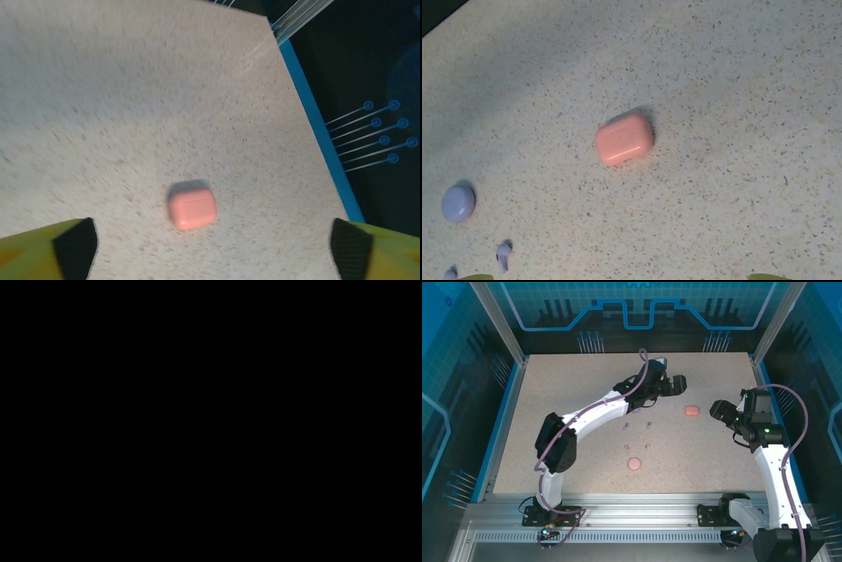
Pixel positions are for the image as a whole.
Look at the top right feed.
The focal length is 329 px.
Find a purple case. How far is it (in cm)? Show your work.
Position in the image: (458, 202)
Endpoints: (458, 185), (458, 222)
Size in the image = 222 - 185 = 37 px
Real size: about 4.7 cm
Distance from the camera = focal length * real size / size in the image = 329 * 4.7 / 37 = 41.8 cm
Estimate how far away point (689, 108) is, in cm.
32.5
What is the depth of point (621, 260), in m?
0.323
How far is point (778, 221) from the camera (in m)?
0.269
